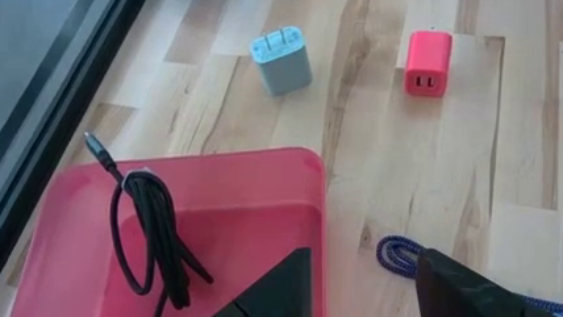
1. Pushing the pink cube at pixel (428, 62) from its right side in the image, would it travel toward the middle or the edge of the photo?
The middle.
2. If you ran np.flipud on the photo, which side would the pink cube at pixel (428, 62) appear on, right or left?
Right.
